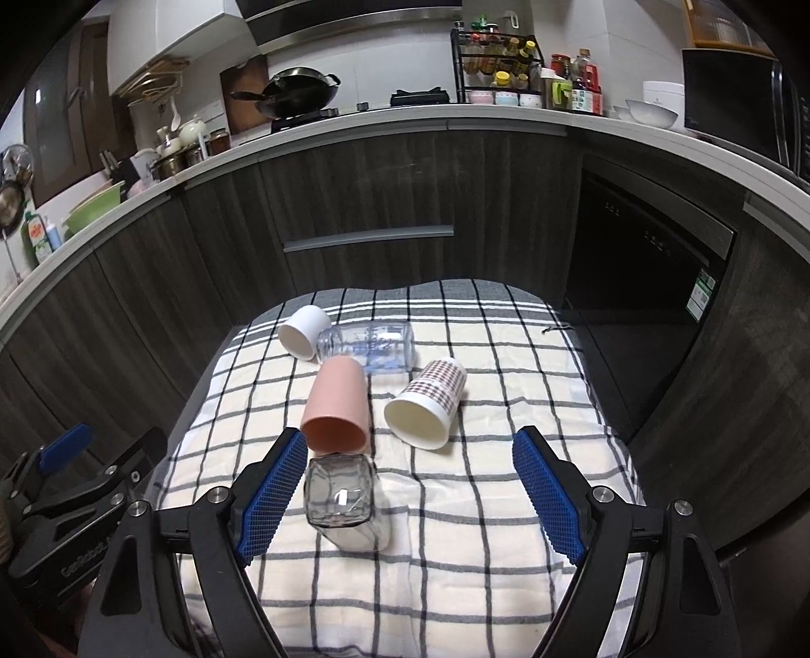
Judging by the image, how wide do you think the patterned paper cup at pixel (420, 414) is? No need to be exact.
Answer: 2 in.
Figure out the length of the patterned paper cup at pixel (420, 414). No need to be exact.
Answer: 4 in.
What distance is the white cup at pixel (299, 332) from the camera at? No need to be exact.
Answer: 17 in.
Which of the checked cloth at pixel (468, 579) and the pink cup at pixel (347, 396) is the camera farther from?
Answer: The pink cup.
